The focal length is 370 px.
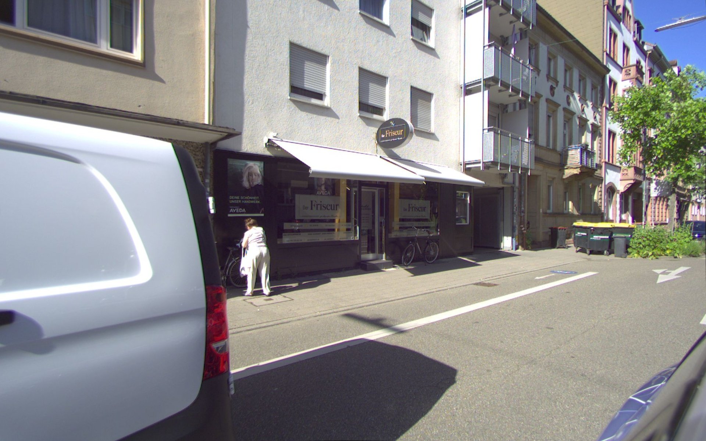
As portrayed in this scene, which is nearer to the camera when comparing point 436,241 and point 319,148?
point 319,148

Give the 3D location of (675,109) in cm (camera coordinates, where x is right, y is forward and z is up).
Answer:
(1359, 1516, 426)

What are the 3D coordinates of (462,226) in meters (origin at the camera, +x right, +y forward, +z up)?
(4.24, 13.50, -0.35)

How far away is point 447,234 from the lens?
1290 cm

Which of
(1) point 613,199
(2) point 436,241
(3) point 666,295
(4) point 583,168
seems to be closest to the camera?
(3) point 666,295

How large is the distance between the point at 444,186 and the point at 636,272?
236 inches

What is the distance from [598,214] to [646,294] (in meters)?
19.2

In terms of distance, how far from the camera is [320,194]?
9.44 metres

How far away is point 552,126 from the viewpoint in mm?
19443

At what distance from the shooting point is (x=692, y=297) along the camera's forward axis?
272 inches

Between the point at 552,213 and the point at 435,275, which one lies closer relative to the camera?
the point at 435,275

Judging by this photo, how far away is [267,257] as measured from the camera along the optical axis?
27.6ft

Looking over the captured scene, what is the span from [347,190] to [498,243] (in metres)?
9.63

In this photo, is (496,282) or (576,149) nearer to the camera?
(496,282)

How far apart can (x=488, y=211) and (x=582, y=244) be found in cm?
423

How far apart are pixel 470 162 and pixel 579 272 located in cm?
497

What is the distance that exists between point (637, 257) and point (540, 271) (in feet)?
24.1

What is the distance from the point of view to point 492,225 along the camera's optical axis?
16862mm

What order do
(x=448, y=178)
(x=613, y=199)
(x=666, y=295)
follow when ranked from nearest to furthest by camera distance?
(x=666, y=295)
(x=448, y=178)
(x=613, y=199)

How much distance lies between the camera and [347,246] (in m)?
9.91

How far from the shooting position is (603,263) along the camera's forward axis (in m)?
12.5

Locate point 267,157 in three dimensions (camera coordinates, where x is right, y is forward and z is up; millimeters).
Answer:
(-1844, 8306, 1287)

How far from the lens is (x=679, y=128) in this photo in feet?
49.1
